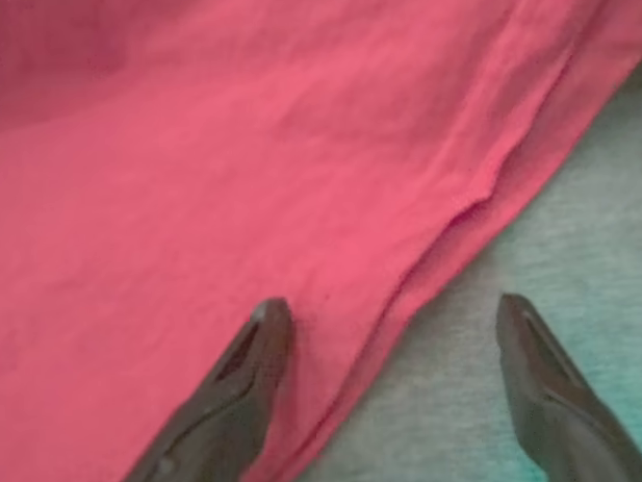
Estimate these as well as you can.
Looking at this photo, would you say the spot at pixel (19, 56) is nearer to the camera than the spot at pixel (339, 271)? Format: JSON
Answer:
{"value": false}
Work out how far the spot at pixel (547, 150) is from the spot at pixel (188, 313). (in inches) Format: JSON
Answer:
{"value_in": 3.4}
How far away from the viewer does the spot at pixel (188, 313) sit in inches? Format: JSON
Answer:
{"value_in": 4.4}
How far from the camera would you say the spot at pixel (389, 204) is in inches? Format: JSON
Answer:
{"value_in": 4.5}
is the spot at pixel (547, 150) further away than 2 inches from cam
Format: JSON
Answer:
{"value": true}
how far away is the spot at pixel (588, 230) from the spot at pixel (389, 204)
(in inches) Format: JSON
Answer:
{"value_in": 1.7}
Tell me the distance from the viewpoint to the spot at pixel (183, 353). (in inches) Format: JSON
Answer:
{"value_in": 4.2}
How far would I have to move to get from the spot at pixel (19, 56) to the spot at pixel (339, 271) in a straight line in inches? Format: JSON
Answer:
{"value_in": 4.4}
